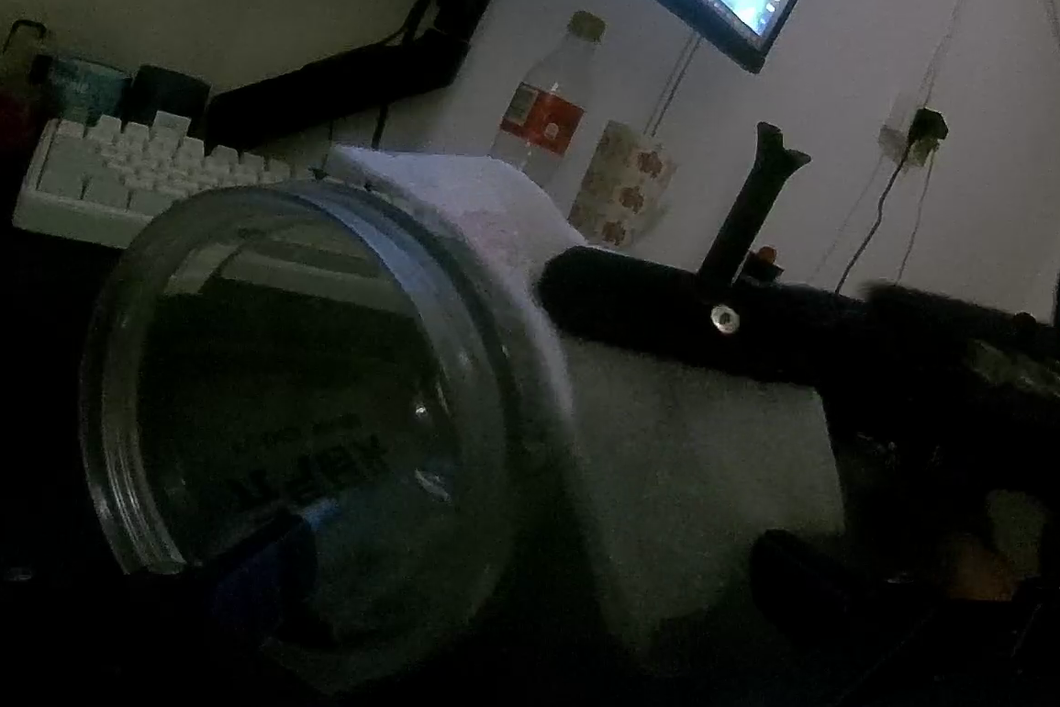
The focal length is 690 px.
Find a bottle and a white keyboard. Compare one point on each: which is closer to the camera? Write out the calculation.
Bottle: at (543, 115), depth ≈ 54.0 cm
White keyboard: at (100, 181), depth ≈ 27.0 cm
Compare the depths: 27.0 < 54.0
Answer: white keyboard
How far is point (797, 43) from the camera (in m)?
0.826
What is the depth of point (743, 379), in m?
0.134
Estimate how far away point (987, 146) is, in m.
1.202
